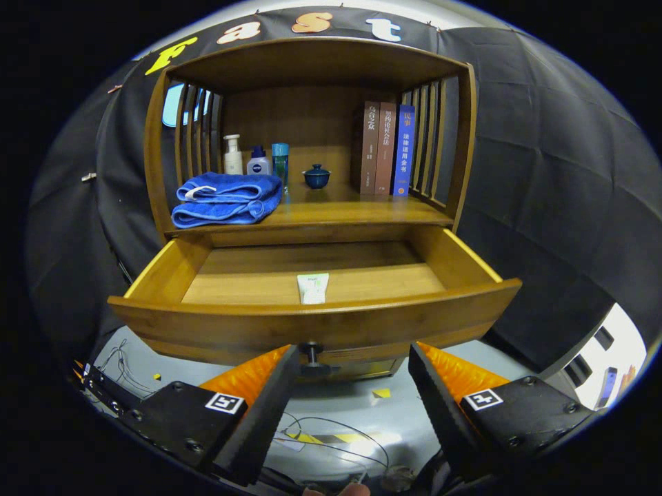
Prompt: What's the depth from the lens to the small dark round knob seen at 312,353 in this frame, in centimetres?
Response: 18.4

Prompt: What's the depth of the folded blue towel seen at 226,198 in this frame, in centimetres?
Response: 34.1

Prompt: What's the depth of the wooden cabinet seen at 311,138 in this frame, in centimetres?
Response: 57.9

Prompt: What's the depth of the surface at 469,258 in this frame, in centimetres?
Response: 29.0

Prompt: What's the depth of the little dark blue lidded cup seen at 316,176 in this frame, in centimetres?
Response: 53.1

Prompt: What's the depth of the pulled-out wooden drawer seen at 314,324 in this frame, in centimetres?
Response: 17.4

